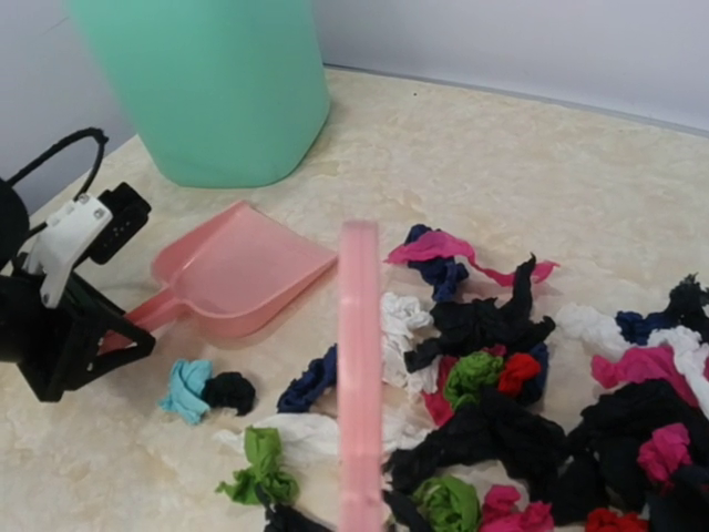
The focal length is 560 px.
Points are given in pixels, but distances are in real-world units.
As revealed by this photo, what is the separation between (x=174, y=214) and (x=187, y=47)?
0.192 m

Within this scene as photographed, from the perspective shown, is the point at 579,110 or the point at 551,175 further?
the point at 579,110

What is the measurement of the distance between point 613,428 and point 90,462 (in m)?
0.359

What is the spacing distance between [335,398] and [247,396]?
6.1cm

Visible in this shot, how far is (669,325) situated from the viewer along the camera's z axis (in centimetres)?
33.9

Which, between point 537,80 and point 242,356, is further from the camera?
point 537,80

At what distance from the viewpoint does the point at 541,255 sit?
43.5 cm

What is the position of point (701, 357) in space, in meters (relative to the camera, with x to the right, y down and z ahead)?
(0.208, 0.054, 0.299)

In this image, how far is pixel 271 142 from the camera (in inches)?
21.63

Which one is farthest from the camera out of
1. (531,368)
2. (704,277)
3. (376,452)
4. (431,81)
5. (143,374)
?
(431,81)

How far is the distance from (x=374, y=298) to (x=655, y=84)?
1.781ft

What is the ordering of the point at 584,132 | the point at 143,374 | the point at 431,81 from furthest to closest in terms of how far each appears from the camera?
1. the point at 431,81
2. the point at 584,132
3. the point at 143,374

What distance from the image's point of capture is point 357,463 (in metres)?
0.119

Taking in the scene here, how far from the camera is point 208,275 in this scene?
501mm

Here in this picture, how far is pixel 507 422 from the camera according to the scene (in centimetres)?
31.4

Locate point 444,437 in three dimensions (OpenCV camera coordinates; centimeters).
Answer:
(5.6, 10.0, 32.0)

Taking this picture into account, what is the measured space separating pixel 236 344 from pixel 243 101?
0.224 metres

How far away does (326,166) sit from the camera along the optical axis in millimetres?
587

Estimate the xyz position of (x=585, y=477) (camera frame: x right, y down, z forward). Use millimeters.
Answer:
(131, 117, 289)

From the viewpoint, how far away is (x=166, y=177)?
0.628m

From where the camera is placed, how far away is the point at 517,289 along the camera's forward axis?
376 mm

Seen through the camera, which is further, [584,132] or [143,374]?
[584,132]
